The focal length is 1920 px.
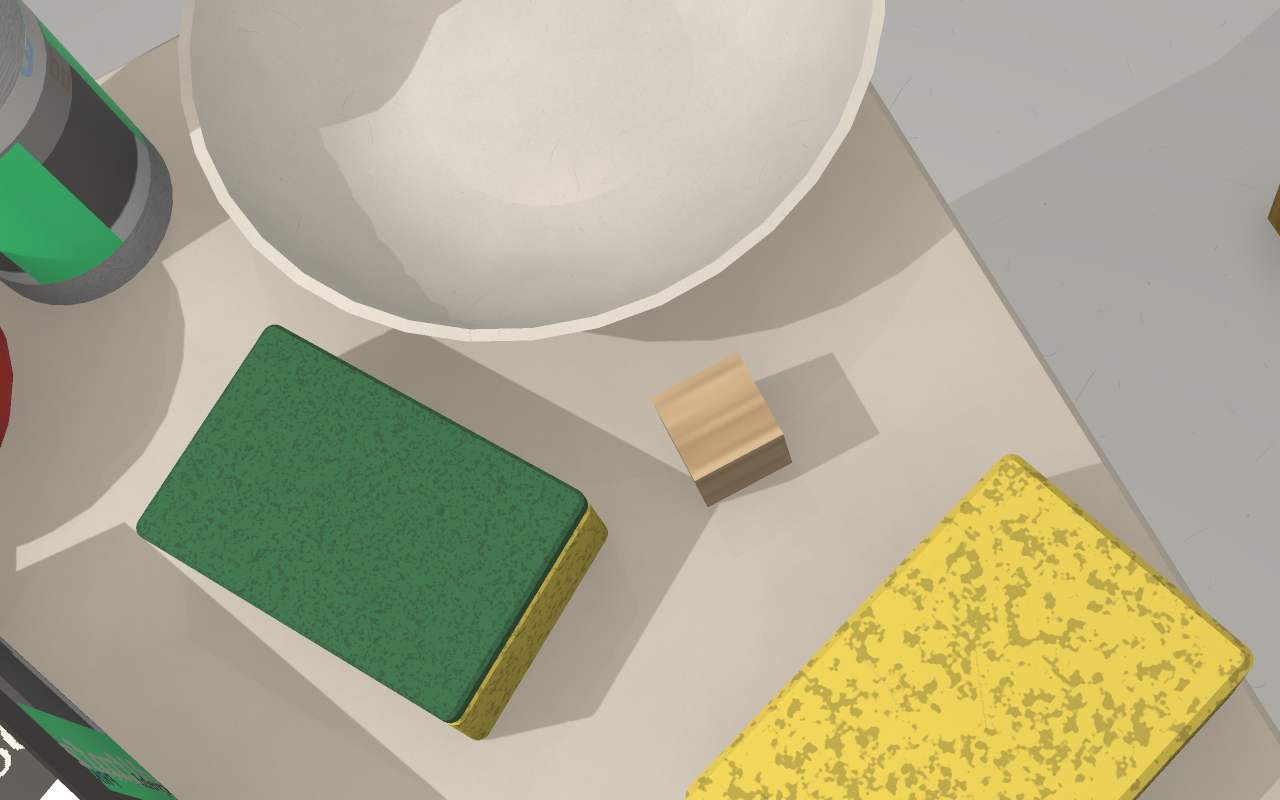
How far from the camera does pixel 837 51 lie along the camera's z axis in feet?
1.52

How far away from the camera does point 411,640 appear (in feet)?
1.40

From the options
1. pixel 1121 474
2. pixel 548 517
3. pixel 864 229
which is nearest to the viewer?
pixel 548 517

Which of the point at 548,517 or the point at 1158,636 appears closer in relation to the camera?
the point at 1158,636

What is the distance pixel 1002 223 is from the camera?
119.3 cm

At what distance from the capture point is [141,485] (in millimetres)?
486

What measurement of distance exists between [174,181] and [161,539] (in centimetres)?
11.4

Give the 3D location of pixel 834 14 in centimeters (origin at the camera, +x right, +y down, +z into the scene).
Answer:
(4.7, -9.4, 46.7)

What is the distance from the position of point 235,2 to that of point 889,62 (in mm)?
805

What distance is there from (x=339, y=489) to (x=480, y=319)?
52 millimetres

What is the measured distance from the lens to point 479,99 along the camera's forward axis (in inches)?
19.70

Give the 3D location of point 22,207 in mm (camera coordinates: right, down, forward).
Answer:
(-146, -46, 455)

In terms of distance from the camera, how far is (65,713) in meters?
0.45

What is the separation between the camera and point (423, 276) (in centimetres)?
47.2

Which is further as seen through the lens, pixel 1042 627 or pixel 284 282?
pixel 284 282

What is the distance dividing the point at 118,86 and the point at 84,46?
0.87m

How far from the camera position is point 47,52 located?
0.44m

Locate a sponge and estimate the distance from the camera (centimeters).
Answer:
(377, 529), 43.7 centimeters
